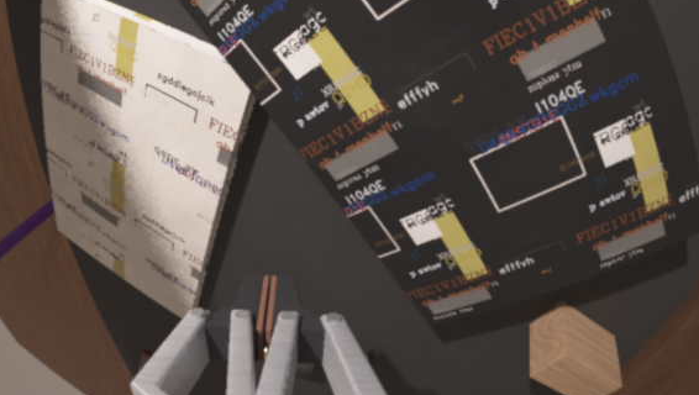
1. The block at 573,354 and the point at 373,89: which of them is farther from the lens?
It would be the block at 573,354.
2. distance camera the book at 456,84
Close to 14.2 cm.
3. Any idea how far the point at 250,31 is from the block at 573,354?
Around 22.0 cm, point to point.
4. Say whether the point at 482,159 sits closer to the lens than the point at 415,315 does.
Yes.
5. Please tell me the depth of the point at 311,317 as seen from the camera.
The point at 311,317 sits about 13.2 cm away.
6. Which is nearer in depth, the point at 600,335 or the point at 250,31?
The point at 250,31 is nearer.
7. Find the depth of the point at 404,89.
The depth is 14.9 cm.
